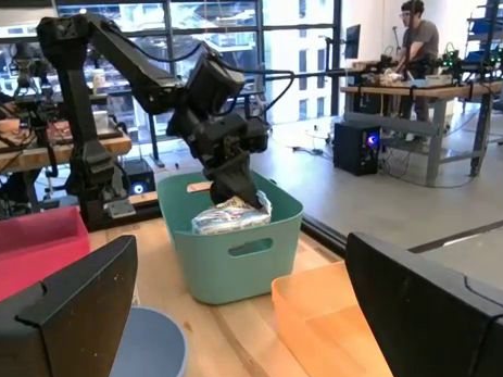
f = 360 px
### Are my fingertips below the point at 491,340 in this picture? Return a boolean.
False

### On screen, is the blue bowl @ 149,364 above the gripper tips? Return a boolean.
False

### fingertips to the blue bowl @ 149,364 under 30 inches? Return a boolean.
True

